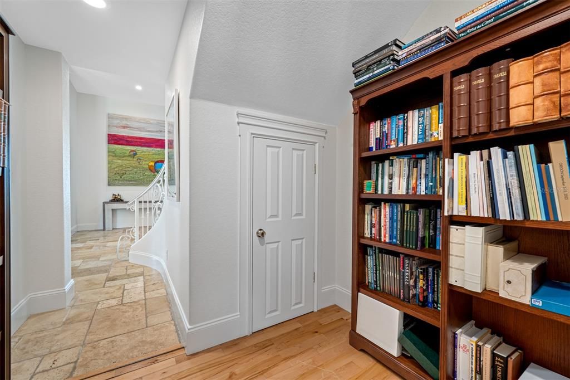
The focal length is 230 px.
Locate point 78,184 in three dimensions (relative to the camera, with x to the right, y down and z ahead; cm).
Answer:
(-501, -14, 558)

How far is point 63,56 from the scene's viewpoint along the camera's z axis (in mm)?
2451

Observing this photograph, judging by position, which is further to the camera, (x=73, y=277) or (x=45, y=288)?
(x=73, y=277)

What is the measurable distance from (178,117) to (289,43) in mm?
1175

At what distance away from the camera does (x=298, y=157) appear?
7.42ft

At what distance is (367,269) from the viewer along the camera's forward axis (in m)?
1.83

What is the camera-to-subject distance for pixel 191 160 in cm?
177

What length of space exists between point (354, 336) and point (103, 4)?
10.8ft

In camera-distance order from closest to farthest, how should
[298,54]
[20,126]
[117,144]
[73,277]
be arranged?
[298,54], [20,126], [73,277], [117,144]

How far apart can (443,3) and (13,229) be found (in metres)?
4.06

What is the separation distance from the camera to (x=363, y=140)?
5.85ft

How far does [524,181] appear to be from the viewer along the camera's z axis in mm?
1034

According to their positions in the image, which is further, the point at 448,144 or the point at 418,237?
the point at 418,237

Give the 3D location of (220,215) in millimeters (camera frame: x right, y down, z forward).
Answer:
(-535, 209, 1897)

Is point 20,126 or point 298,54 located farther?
point 20,126

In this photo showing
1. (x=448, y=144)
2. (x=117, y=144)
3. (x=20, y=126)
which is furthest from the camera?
(x=117, y=144)

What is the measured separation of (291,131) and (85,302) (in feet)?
9.54

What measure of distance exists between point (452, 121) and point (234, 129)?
4.94 ft

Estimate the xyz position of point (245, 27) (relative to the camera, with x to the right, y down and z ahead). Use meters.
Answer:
(-0.26, -1.08, 1.53)

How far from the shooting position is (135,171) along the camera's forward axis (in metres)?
6.13

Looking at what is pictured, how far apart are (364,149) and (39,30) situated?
10.2 ft

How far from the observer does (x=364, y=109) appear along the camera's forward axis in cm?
179

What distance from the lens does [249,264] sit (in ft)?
6.63
